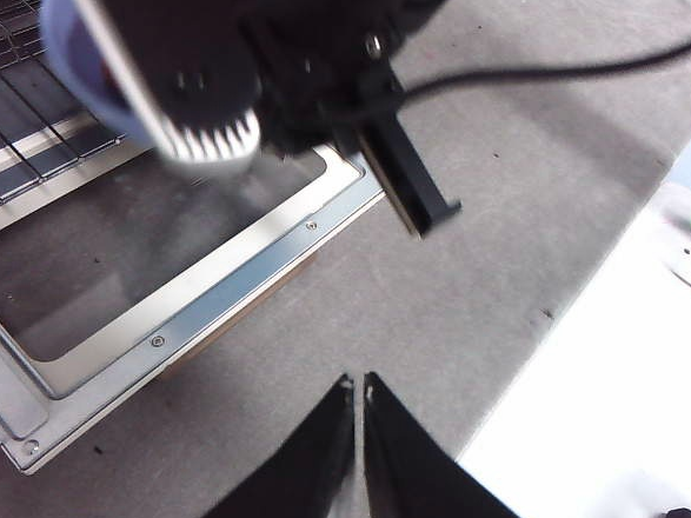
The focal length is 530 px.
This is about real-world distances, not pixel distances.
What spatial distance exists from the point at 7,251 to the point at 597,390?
1.370ft

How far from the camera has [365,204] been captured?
0.38m

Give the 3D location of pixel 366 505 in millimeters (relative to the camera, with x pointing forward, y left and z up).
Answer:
(319, -13, -147)

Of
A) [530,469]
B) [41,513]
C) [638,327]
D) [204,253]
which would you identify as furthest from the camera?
[638,327]

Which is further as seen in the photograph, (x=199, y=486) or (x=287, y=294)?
(x=287, y=294)

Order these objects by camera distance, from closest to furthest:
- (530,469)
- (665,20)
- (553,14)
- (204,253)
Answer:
(530,469), (204,253), (553,14), (665,20)

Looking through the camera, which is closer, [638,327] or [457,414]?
[457,414]

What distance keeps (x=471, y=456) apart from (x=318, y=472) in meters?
0.30

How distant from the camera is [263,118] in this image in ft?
0.64

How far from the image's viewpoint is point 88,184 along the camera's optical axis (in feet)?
1.29

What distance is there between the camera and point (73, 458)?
30.1 cm

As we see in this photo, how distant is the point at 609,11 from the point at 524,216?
392 mm

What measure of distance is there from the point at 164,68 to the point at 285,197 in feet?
0.88

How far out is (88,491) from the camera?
29.4 centimetres

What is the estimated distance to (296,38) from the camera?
0.18m

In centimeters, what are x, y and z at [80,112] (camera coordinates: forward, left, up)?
(36.7, 17.8, 9.9)

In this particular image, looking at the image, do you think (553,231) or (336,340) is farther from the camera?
(553,231)

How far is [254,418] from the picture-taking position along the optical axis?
13.02 inches

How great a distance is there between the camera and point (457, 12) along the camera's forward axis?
60.2 centimetres

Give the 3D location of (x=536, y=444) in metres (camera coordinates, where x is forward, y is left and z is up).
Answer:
(0.358, -0.129, -0.125)

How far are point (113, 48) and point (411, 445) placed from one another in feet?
0.43

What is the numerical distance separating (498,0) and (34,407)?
0.62m

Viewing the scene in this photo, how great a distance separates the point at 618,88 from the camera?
592mm
